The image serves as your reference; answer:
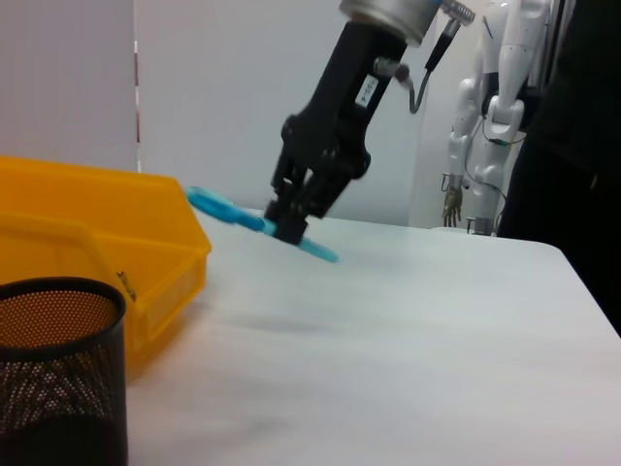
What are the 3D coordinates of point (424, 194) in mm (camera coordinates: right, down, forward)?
(545, -185, 2673)

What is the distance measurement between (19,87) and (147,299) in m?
0.458

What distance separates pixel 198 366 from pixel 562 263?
49.1 centimetres

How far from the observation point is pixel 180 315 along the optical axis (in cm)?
53.8

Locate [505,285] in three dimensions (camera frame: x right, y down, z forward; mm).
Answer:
(222, 56, 658)

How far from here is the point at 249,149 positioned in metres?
0.853

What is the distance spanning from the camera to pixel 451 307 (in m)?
0.594

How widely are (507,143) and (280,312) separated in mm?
1588

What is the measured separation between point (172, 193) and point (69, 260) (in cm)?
13.2

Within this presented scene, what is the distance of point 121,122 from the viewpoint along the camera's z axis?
0.822 metres

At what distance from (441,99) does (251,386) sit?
2276 millimetres

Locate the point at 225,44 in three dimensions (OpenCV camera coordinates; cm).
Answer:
(-10.6, -25.9, 80.3)

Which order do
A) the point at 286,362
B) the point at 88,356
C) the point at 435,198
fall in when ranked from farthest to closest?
the point at 435,198 > the point at 286,362 > the point at 88,356

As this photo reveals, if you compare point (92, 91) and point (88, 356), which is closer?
point (88, 356)

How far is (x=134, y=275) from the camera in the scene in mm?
544

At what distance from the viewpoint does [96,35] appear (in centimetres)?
73.5

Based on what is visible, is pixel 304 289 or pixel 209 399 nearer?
pixel 209 399

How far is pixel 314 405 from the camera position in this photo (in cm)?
42.5

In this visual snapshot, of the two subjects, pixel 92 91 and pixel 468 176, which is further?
pixel 468 176

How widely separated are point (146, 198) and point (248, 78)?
349 millimetres

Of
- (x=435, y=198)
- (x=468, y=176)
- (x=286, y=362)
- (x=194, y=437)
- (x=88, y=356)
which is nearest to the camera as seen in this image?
(x=88, y=356)

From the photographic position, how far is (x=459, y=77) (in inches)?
97.03

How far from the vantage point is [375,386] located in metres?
0.452
